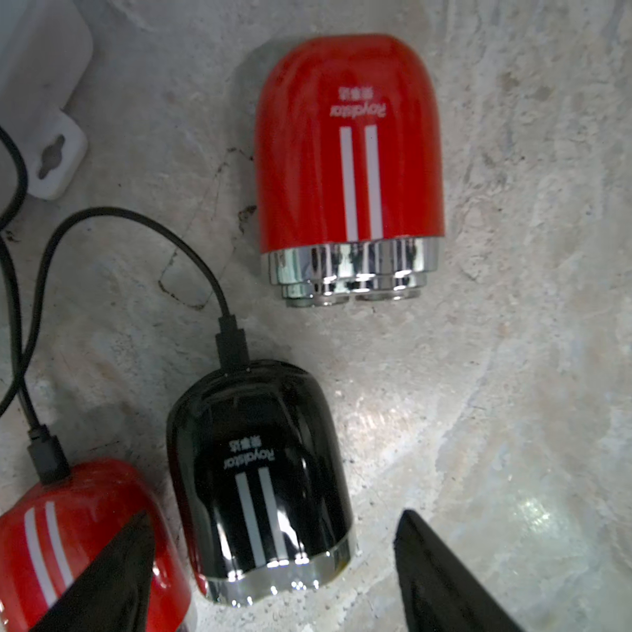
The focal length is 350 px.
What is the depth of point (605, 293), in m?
0.14
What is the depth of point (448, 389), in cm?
13.9
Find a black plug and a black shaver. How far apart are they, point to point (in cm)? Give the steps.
Black plug: pixel (43, 448), depth ≈ 11.6 cm
Black shaver: pixel (254, 453), depth ≈ 10.2 cm
Difference in the image plane ≈ 7.0 cm
Depth difference = 11.6 − 10.2 = 1.4 cm
Distance = √(difference in the image plane² + depth difference²) = √(7.0² + 1.4²) = 7.1 cm
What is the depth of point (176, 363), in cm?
13.3
